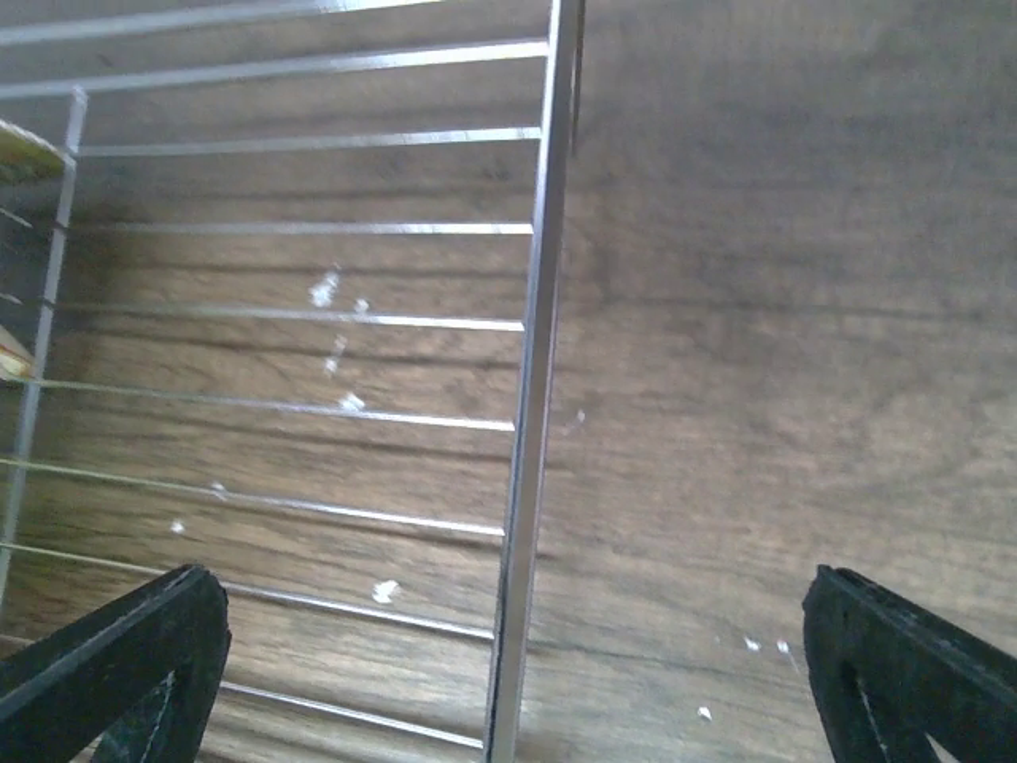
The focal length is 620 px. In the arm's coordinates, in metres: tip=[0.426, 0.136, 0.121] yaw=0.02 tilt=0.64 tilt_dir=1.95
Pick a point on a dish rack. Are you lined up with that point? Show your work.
Dish rack: pixel (560, 48)
Spot straight below the gripper: (598, 541)
Gap right in the image: about -0.009 m
Gap up in the image: about 0.170 m
Image right, in the arm's axes = (cos(yaw), sin(yaw)) = (cos(0.02), sin(0.02)) = (1.000, 0.020)
Image up, in the arm's axes = (-sin(yaw), cos(yaw)) = (-0.020, 1.000)
Move = gap right * image right + gap up * image up = -0.009 * (1.000, 0.020) + 0.170 * (-0.020, 1.000) = (-0.012, 0.170) m
Target = tip + move = (0.426, 0.136) + (-0.012, 0.170) = (0.414, 0.306) m
Length of the move = sqrt((-0.012)^2 + 0.170^2) = 0.170 m
Lined up (within 0.02 m)? 0.170 >= 0.02, so no
